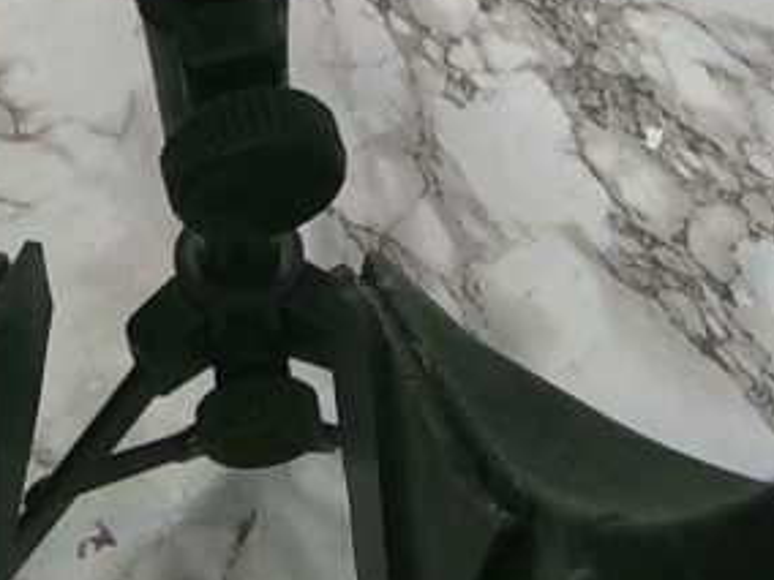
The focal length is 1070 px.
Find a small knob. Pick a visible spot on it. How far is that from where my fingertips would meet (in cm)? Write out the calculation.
Where the fingertips would meet: pixel (192, 281), depth ≈ 14.9 cm
Small knob: pixel (254, 167), depth ≈ 12.4 cm
Ahead = object depth - fingertip depth = 12.4 - 14.9 = -2.5 cm
Right of the fingertips ≈ 0.8 cm
Down from the fingertips ≈ -1.6 cm
Total distance = sqrt(ahead^2 + right^2 + down^2) = sqrt((-2.5)^2 + 0.8^2 + (-1.6)^2) = 3.1 cm
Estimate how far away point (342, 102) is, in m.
0.327
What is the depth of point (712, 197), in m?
0.306
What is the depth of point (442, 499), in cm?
7.6
